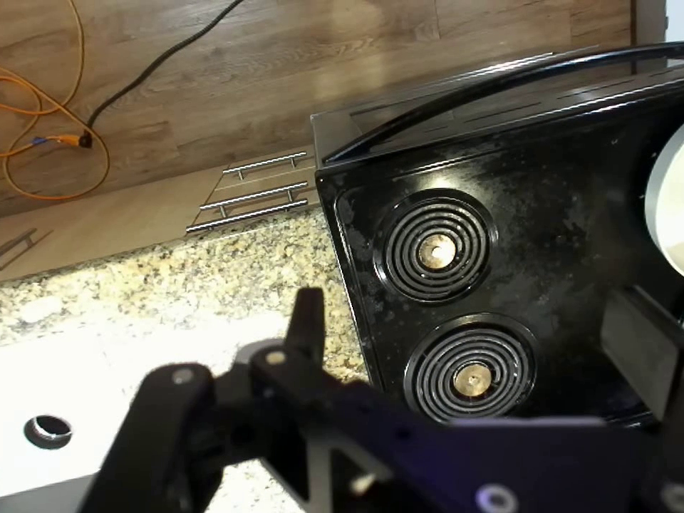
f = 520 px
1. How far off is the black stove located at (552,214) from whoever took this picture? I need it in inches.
Approx. 29.9 inches.
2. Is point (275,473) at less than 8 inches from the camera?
Yes.
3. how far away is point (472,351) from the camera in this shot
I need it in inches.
Approx. 32.5 inches.
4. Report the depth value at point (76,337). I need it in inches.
Approx. 32.7 inches.
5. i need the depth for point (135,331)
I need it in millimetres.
Approx. 834 millimetres.
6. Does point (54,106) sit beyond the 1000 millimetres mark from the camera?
Yes.
